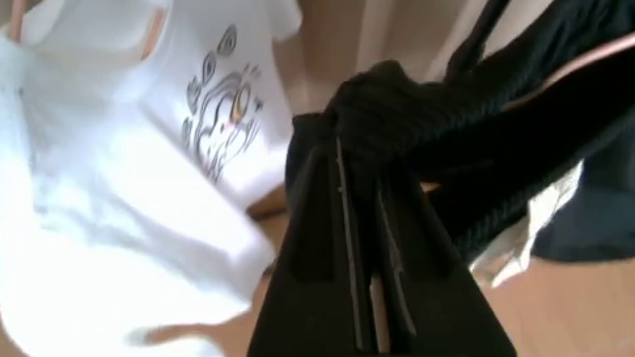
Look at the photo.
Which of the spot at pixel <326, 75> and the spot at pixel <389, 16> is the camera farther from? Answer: The spot at pixel <326, 75>
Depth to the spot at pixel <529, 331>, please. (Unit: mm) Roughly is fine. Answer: Approx. 1190 millimetres
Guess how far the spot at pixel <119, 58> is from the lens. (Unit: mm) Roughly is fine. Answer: Approx. 307 millimetres
